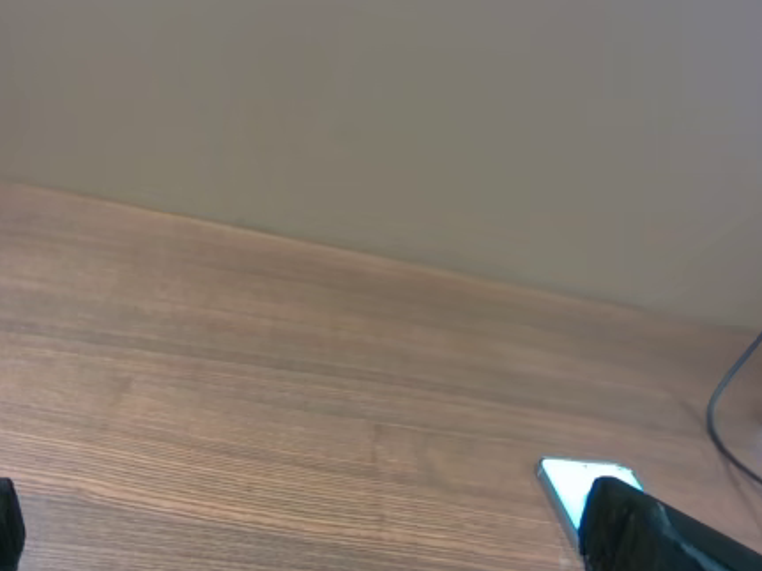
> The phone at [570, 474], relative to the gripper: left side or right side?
Right
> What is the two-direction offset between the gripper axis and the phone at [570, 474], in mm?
175mm to the right, 194mm down
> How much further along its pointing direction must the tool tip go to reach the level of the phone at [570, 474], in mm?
About 219mm
